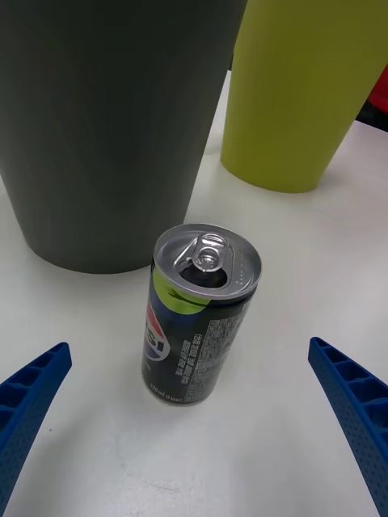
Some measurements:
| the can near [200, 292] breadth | 4.7 cm |
